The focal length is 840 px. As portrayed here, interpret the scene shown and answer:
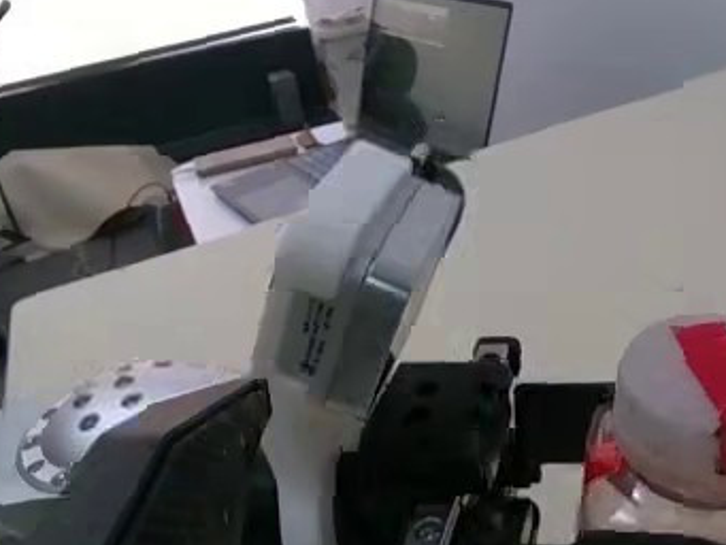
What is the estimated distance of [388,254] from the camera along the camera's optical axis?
14.9 cm

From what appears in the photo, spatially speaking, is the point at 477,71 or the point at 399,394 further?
the point at 477,71

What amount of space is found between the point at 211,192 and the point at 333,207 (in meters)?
1.036

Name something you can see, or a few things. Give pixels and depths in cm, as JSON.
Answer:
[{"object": "cap", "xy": [697, 388], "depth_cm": 15.2}]

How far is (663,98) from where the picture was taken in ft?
2.488

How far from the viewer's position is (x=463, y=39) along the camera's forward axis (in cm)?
103.3

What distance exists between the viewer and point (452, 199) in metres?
0.169

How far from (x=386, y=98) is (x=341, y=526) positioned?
1051 mm

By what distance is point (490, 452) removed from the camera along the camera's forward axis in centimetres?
18.3

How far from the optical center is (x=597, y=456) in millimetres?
171

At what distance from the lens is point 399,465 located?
0.586 ft

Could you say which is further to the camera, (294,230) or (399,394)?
(399,394)

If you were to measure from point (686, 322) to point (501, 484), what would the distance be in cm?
6.8

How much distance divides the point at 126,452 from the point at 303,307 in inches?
2.95

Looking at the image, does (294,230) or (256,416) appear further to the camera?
(294,230)

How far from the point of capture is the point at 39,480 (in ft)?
0.713

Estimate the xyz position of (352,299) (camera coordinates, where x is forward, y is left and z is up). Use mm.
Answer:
(148, 1, -5)

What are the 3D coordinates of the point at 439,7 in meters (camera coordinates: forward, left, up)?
(1.075, -0.099, 0.333)
